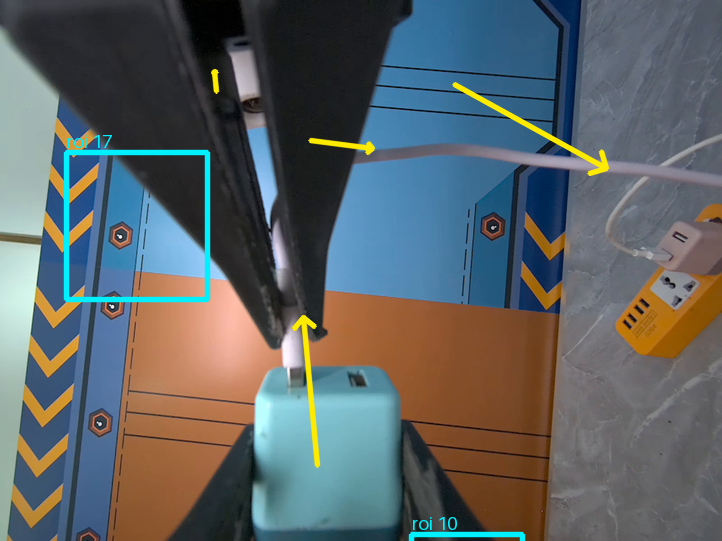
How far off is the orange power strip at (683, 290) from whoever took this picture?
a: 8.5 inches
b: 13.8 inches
b: 13.8 inches
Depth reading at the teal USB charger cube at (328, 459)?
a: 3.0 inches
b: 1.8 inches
a: 3.0 inches
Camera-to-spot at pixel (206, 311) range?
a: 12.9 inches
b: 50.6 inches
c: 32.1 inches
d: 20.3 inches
d: 20.3 inches
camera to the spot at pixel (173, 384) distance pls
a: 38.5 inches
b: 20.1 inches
b: 20.1 inches
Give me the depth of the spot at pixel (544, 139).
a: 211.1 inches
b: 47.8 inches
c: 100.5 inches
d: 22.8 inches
d: 22.8 inches
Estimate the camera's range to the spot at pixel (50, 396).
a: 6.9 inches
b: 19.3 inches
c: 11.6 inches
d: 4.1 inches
b: 19.3 inches
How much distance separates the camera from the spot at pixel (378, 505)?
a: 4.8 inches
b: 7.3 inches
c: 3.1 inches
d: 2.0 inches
c: 3.1 inches
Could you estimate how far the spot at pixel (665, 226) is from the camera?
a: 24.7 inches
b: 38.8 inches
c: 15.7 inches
c: 15.7 inches
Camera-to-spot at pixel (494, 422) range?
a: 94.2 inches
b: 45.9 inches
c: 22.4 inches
c: 22.4 inches
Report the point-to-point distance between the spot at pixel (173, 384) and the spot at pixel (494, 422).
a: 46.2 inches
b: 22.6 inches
b: 22.6 inches
